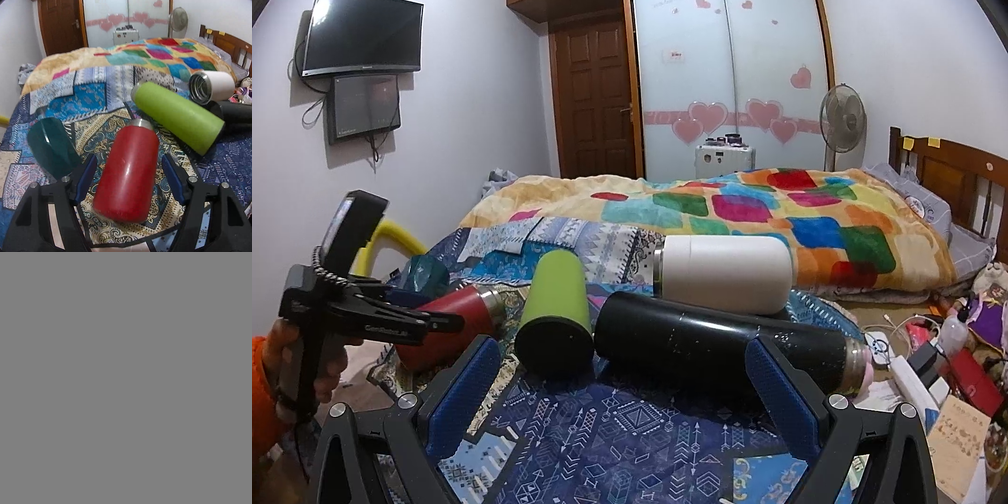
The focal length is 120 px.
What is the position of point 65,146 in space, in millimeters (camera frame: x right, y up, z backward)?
(-81, -27, -143)

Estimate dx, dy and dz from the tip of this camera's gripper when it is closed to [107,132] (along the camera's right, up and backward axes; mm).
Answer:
(-37, 21, -82)

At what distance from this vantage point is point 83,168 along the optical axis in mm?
89

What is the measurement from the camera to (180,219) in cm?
10.3

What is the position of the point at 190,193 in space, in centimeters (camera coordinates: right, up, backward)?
(4.1, -4.3, -6.0)

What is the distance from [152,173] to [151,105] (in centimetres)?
12.0

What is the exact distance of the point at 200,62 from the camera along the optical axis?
606 mm

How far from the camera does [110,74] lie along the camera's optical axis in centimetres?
40.3

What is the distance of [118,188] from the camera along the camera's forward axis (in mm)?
92

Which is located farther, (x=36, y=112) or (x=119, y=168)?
(x=36, y=112)

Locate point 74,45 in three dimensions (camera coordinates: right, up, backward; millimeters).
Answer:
(-1066, 1625, -1846)

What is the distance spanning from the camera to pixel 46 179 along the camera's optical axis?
15.2 centimetres

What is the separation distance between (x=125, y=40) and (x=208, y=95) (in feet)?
5.125

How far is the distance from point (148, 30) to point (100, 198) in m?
2.239

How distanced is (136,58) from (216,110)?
44.6 cm

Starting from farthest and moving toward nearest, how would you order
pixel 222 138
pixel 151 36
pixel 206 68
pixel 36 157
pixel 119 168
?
1. pixel 151 36
2. pixel 206 68
3. pixel 222 138
4. pixel 36 157
5. pixel 119 168

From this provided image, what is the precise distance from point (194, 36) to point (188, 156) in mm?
1940

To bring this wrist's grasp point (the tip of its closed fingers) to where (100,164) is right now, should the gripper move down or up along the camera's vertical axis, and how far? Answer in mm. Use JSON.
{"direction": "down", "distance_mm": 24}

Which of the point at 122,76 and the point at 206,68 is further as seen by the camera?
the point at 206,68

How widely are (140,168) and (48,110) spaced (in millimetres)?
417

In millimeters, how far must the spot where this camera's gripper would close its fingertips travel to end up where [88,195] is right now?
80

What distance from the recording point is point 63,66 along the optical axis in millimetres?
484

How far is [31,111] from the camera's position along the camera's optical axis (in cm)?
39.6

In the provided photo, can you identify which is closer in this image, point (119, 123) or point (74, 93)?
point (119, 123)

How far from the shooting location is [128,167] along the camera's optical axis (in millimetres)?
105

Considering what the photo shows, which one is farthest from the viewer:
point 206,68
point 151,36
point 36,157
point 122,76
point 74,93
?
point 151,36

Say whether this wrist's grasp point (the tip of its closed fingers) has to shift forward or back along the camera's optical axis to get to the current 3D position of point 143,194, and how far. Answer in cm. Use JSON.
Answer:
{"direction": "back", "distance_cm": 3.8}
